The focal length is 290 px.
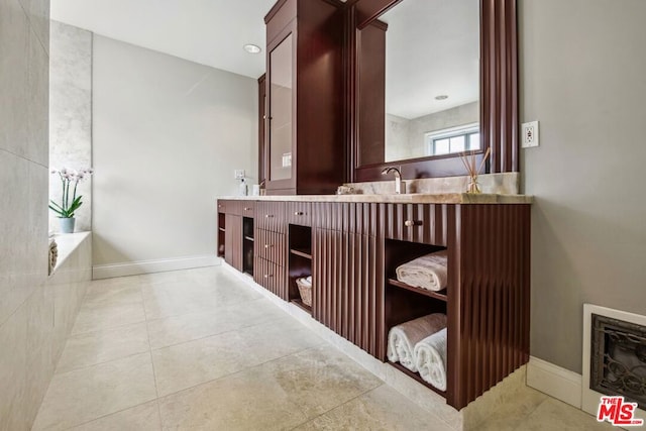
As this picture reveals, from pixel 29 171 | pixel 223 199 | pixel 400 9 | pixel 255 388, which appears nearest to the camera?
pixel 29 171

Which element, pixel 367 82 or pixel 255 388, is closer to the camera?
pixel 255 388

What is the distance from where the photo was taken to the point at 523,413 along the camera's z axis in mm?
1141

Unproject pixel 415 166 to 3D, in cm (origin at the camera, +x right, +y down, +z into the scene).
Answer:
(56, -30, 174)

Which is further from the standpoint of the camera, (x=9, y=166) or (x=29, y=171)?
(x=29, y=171)

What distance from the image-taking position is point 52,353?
1.36 metres

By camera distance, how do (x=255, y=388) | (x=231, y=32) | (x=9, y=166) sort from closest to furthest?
1. (x=9, y=166)
2. (x=255, y=388)
3. (x=231, y=32)

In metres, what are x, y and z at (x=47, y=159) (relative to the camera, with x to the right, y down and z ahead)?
(-1.26, -0.25, 1.32)

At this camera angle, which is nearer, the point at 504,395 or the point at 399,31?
the point at 504,395

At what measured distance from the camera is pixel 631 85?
103 centimetres

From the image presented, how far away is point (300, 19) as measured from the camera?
212 centimetres

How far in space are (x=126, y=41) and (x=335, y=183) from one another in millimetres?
2795

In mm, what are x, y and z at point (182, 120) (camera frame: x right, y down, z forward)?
(-1659, -1118, 3391)

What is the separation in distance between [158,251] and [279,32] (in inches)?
103

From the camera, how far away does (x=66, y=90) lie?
2771mm

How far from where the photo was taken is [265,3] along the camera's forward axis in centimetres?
240

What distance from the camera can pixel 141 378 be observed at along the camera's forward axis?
4.42 ft

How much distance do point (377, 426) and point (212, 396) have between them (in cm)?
69

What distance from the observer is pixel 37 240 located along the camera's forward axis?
3.78ft

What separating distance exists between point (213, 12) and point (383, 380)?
3063 millimetres

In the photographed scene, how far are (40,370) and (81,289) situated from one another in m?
1.37

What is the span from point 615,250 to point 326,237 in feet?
3.93

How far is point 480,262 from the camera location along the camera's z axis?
1062 millimetres
